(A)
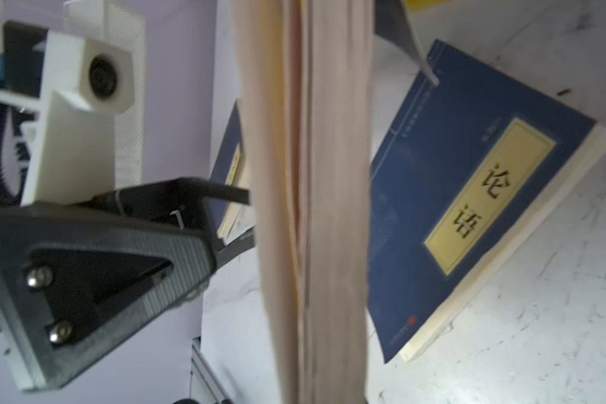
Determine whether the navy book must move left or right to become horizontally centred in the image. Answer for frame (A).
left
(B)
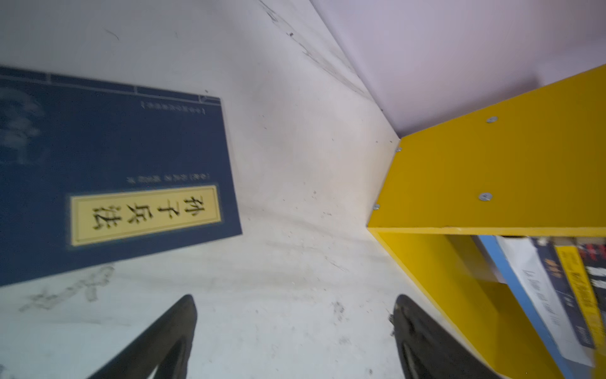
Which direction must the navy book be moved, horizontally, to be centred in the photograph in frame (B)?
right
